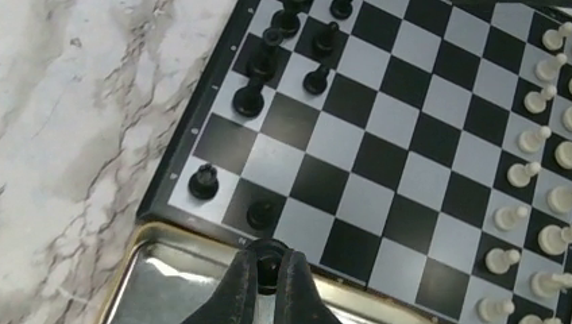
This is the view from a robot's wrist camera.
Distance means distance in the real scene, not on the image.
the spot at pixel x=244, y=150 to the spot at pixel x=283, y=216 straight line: 4.7 cm
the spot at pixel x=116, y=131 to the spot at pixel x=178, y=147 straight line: 4.3 cm
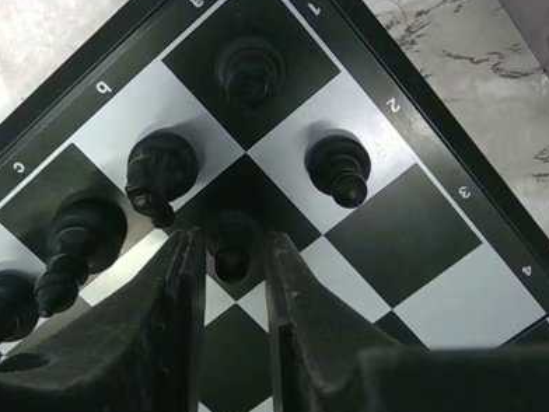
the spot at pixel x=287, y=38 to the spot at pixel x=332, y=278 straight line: 6.8 cm
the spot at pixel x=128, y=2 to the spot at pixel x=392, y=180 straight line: 8.1 cm
